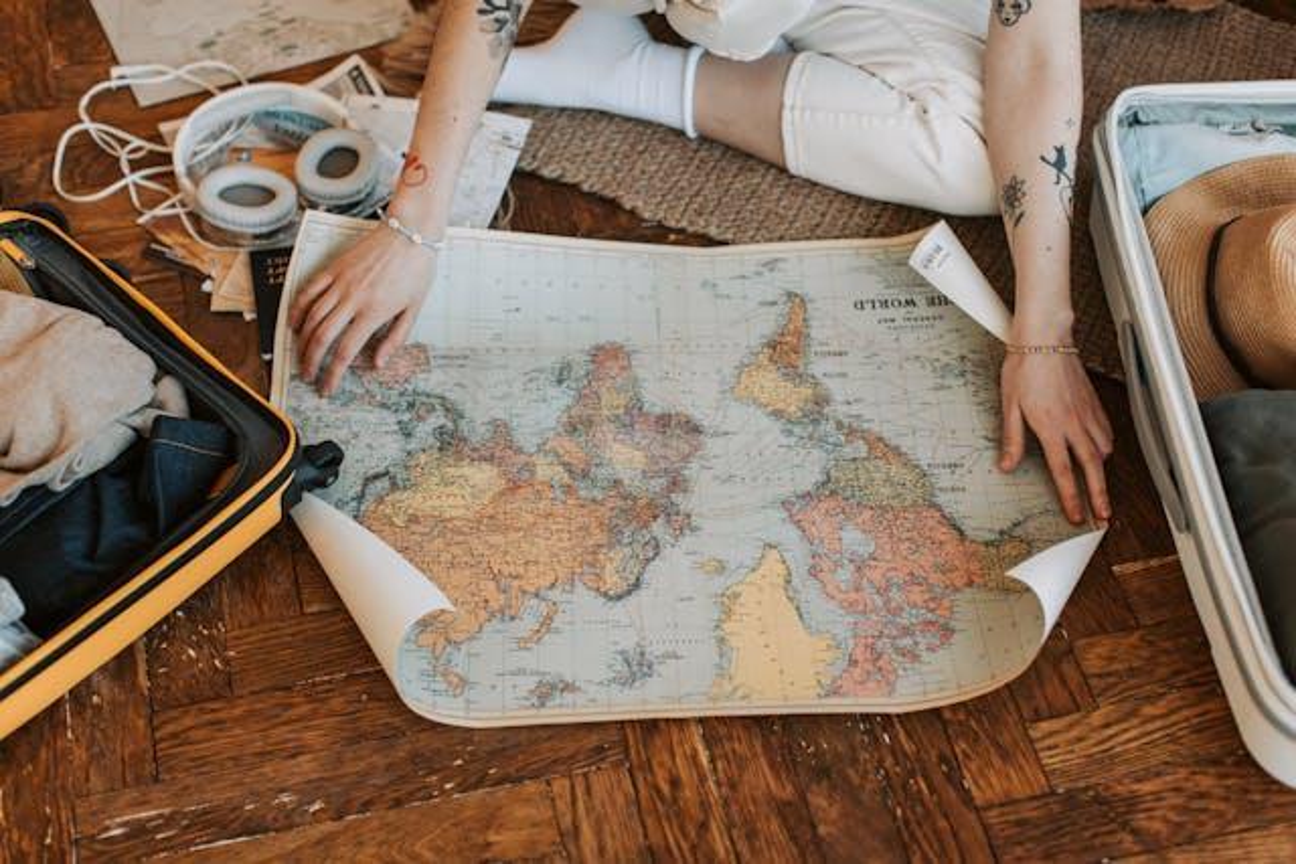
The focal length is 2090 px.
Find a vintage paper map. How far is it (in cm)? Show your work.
Pixel: (681, 488)
Edges: (304, 434), (1094, 537)
Size in pixels = sqrt((1094 - 304)**2 + (537 - 434)**2) = 797 px
Actual size ~ 75.8 cm
Depth = focal length * actual size / size in pixels = 2090 * 75.8 / 797 = 198.8 cm
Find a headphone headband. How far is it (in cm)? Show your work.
Pixel: (248, 110)
Edges: (173, 150), (327, 94)
Size in pixels = sqrt((327 - 173)**2 + (150 - 94)**2) = 164 px
Actual size ~ 17.4 cm
Depth = focal length * actual size / size in pixels = 2090 * 17.4 / 164 = 221.7 cm
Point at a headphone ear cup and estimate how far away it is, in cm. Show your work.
Pixel: (248, 199)
Edges: (199, 195), (296, 203)
Size in pixels = sqrt((296 - 199)**2 + (203 - 195)**2) = 97 px
Actual size ~ 10.0 cm
Depth = focal length * actual size / size in pixels = 2090 * 10.0 / 97 = 215.5 cm
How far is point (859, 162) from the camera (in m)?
2.176
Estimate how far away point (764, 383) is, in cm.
205.9
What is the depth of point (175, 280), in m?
2.157
